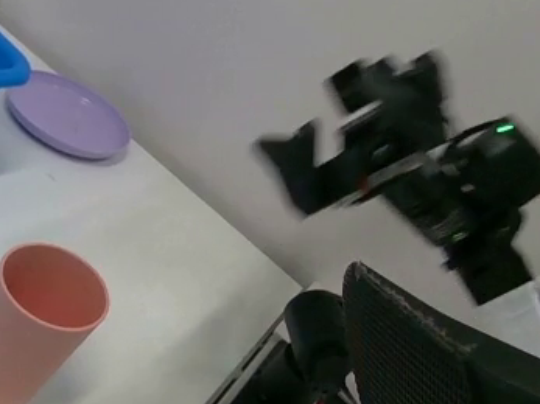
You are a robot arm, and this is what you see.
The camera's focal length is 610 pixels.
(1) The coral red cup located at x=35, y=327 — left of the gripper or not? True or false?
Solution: true
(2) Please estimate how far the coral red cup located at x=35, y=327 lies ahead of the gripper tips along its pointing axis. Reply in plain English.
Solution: Along the tool axis, the coral red cup located at x=35, y=327 sits beyond the tool tip by 11.6 cm.
